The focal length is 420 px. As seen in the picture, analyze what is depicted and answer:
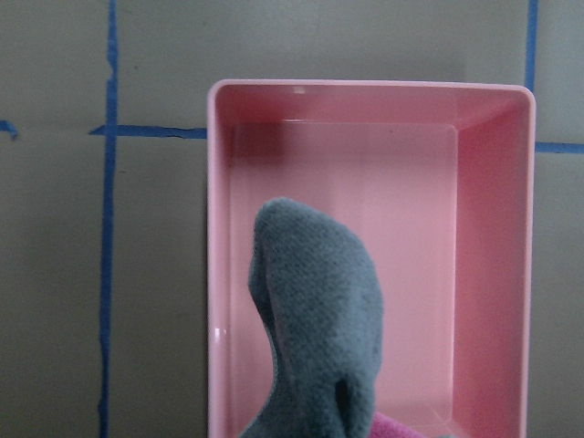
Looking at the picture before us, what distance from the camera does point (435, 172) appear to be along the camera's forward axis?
42.1 centimetres

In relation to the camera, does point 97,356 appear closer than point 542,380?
Yes

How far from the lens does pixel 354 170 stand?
412mm

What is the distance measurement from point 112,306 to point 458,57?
1.353 feet

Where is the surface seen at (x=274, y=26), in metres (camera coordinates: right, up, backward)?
(-0.018, 0.181, -0.399)

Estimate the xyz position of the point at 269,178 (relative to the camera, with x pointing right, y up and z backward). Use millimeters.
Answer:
(-22, 37, -403)

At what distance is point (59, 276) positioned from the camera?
38.7cm

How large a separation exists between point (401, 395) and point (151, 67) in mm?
400

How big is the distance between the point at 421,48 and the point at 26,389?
0.497 m

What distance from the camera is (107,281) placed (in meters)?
0.392

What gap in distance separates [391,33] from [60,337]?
42.7cm

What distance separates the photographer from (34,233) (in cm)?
38.3

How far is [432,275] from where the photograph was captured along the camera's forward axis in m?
0.426

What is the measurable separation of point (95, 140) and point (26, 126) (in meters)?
0.060

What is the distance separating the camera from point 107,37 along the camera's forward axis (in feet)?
1.254

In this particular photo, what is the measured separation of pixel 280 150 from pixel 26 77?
236 millimetres

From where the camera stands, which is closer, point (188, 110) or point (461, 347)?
point (188, 110)

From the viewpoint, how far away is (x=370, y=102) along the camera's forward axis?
1.148 ft

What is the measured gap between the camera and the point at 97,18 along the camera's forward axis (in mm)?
381

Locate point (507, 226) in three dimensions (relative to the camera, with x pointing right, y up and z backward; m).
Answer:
(0.179, -0.008, -0.351)
